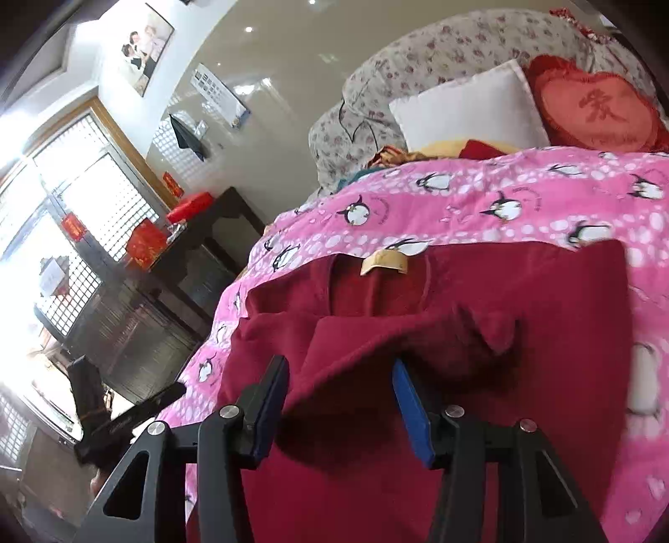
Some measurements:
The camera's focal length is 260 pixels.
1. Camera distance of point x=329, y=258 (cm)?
The camera is 25.3cm from point x=329, y=258.
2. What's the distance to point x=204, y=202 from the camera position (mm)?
The camera is 1716mm from point x=204, y=202.
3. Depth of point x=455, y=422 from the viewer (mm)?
I'd say 66mm.
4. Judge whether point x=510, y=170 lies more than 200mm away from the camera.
Yes.
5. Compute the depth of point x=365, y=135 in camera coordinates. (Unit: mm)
702mm or so.
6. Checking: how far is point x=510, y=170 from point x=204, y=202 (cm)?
~200.3cm
